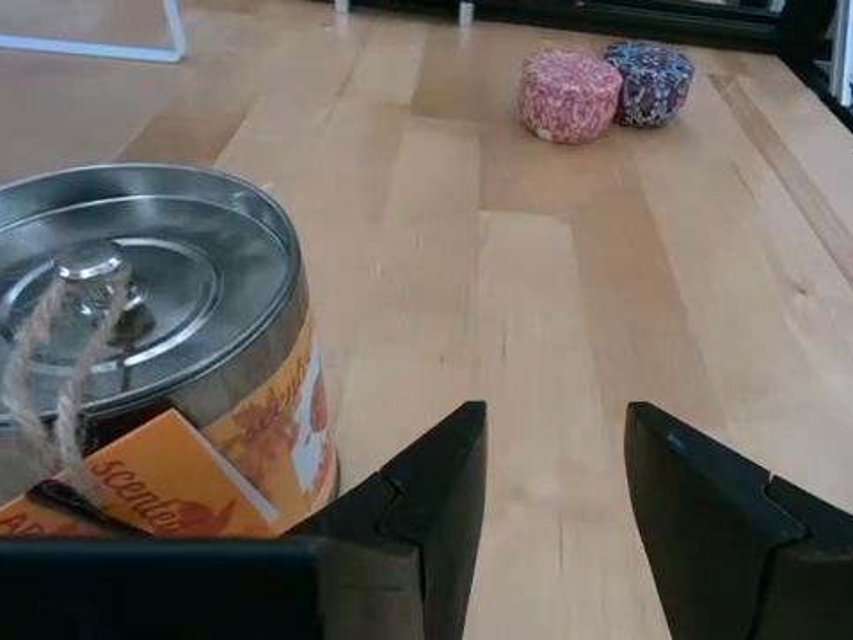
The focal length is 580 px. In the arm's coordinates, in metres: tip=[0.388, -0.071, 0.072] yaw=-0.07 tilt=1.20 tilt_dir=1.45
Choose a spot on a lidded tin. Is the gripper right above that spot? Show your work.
Lidded tin: pixel (105, 338)
Where the gripper would land: (499, 605)
Offset right in the picture ≈ -0.079 m
Offset up in the picture ≈ 0.002 m
Picture right, in the arm's axes = (cos(yaw), sin(yaw)) = (cos(-0.07), sin(-0.07)) = (0.998, -0.070)
Picture up, in the arm's axes = (-sin(yaw), cos(yaw)) = (0.070, 0.998)
Move = offset right × picture right + offset up × picture up = -0.079 × (0.998, -0.070) + 0.002 × (0.070, 0.998) = (-0.079, 0.008) m
Goal = tip + move = (0.388, -0.071) + (-0.079, 0.008) = (0.309, -0.063) m
Length of the move = √((-0.079)² + 0.008²) = 0.079 m
Lined up (within 0.02 m)? 0.079 ≥ 0.02, so no
